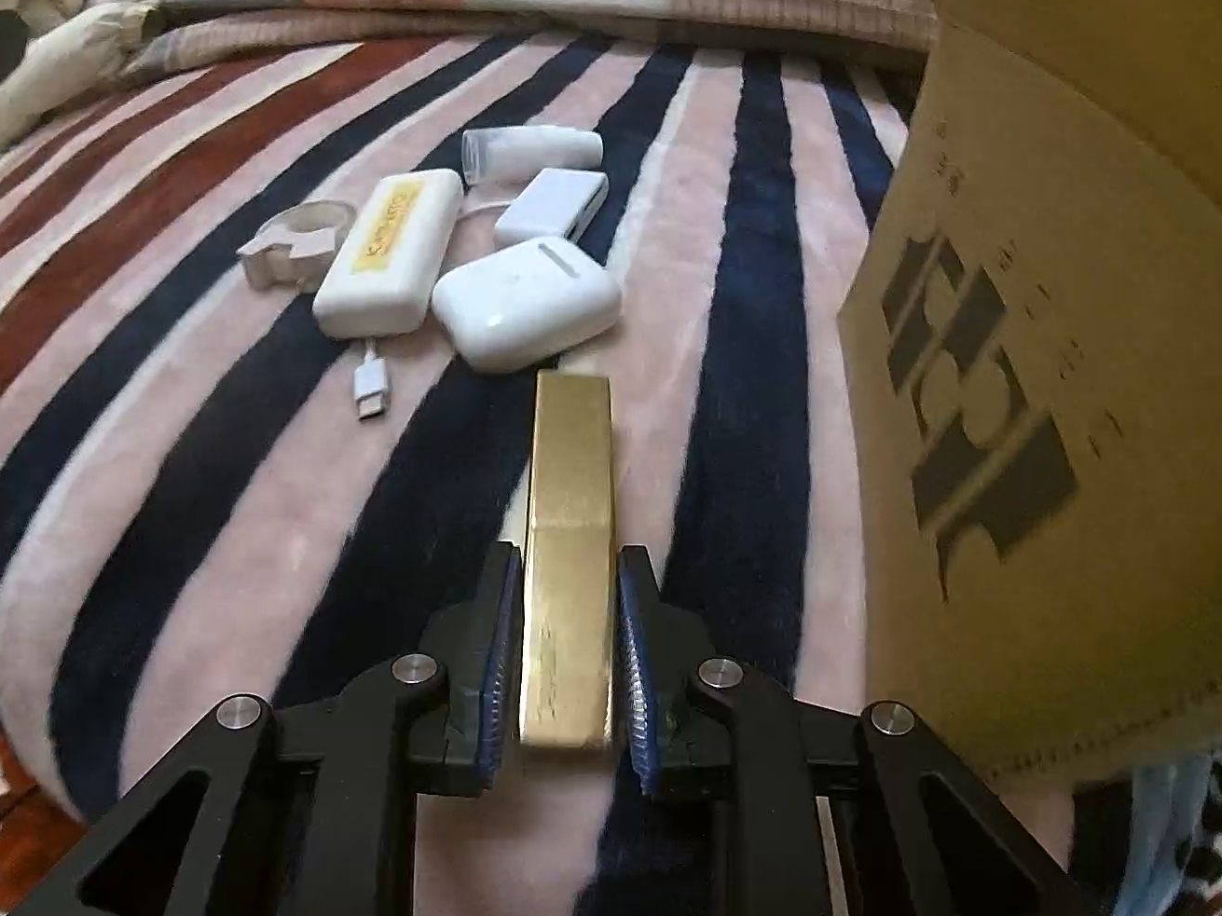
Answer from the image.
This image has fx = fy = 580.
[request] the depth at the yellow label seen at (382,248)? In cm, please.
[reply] I'd say 17.1 cm.
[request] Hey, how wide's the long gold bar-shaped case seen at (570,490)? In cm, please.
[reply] About 1.9 cm, judging by the image.
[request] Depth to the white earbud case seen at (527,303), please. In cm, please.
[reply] 15.7 cm, roughly.
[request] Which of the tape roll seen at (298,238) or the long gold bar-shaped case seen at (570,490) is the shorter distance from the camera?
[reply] The nearer one is the long gold bar-shaped case.
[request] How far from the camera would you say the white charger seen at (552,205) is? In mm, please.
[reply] Depth: 202 mm.
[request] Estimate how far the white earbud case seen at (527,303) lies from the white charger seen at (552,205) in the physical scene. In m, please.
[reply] Straight line: 0.065 m.
